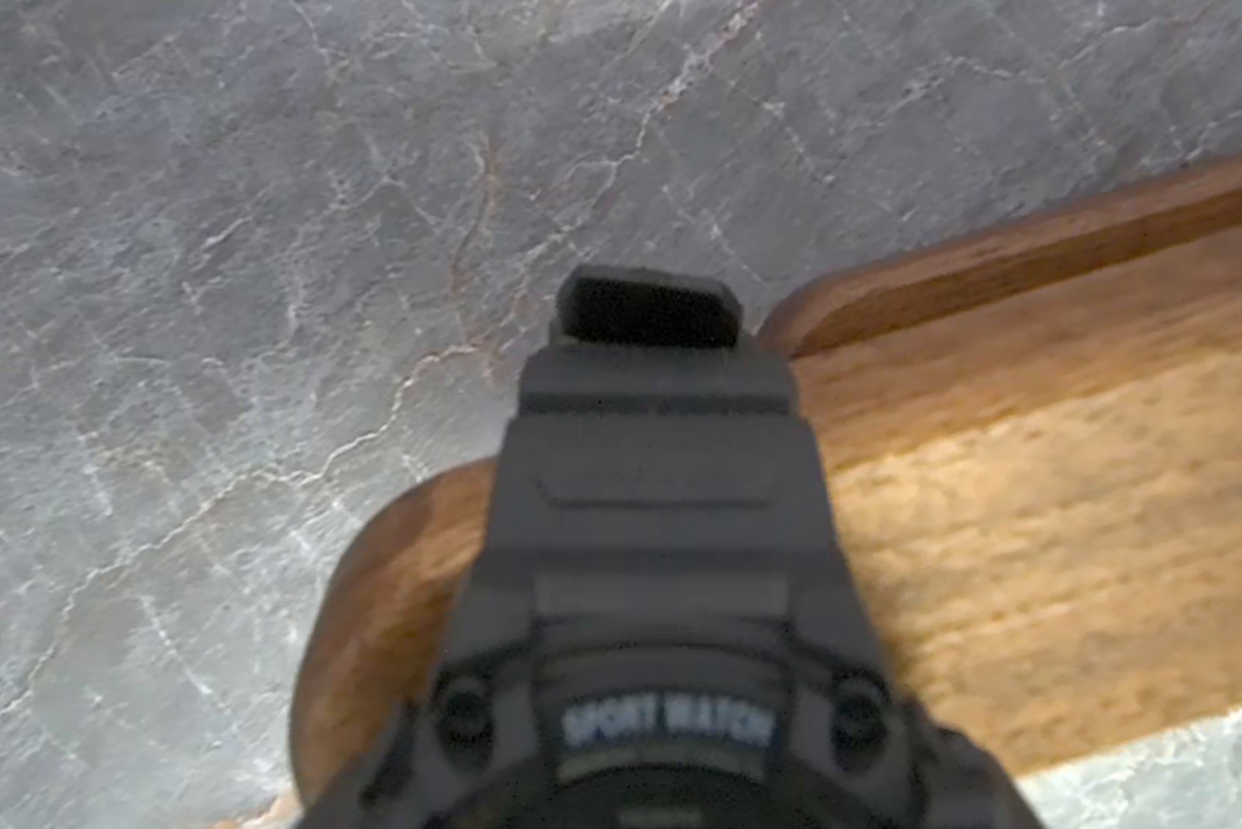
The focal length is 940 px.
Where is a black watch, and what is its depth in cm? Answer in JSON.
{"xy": [687, 707], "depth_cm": 7.2}
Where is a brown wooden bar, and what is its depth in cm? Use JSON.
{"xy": [1170, 422], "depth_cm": 10.0}
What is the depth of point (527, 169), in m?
0.180
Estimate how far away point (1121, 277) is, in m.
0.108
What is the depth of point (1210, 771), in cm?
19.1
